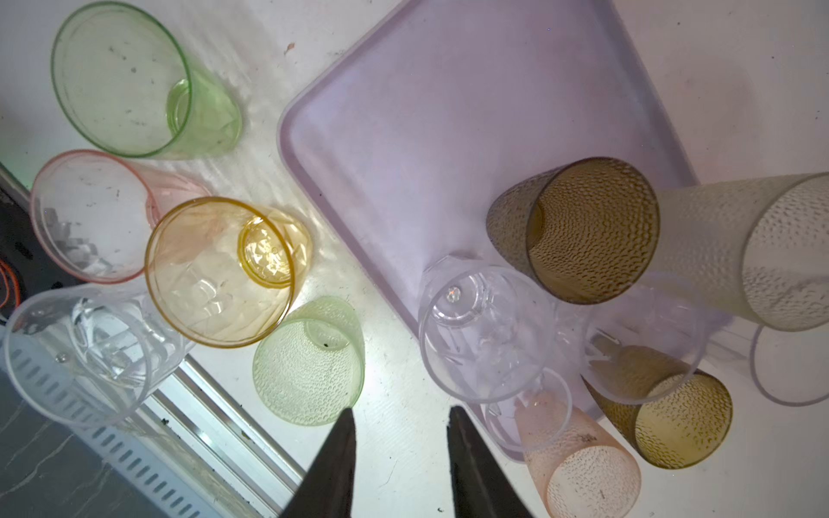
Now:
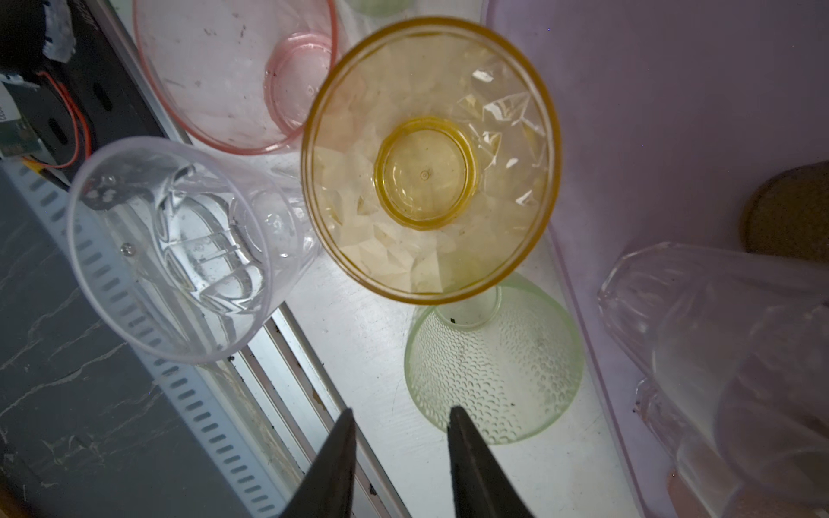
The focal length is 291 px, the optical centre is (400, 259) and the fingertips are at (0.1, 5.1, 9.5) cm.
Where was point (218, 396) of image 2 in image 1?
[160, 456]
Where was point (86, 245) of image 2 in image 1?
[26, 363]
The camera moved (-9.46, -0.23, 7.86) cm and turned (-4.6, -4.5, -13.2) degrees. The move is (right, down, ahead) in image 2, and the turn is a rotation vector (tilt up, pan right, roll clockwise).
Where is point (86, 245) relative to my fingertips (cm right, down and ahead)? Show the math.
Same point in image 1: (26, 363)
Lens distortion: small
With the camera's turn undone = (26, 363) rotated by (4.6, 4.5, 13.2) degrees = (76, 254)
Parallax in x = 76 - 86 = -10 px
Pixels from centre = 76 - 400 = -324 px
Depth = (focal length * move right - pixels from centre * move ahead) / parallax = (291 * (-9.46) - (-324) * 7.86) / (-10) = (-2752.86 - (-2546.64)) / (-10) = -206.22 / (-10) = 20.6 cm
Right of the camera = (x - centre x) * depth / focal length = (86 - 400) * 20.6 / 291 = -22.2 cm
Down from the camera = (y - centre y) * depth / focal length = (245 - 259) * 20.6 / 291 = -1.0 cm
Offset = (right, down, depth) - fingertips = (-22.2, -1.0, 20.6) - (0.1, 5.1, 9.5) = (-22.3, -6.1, 11.1) cm
Would closing now pinch that exact spot? no
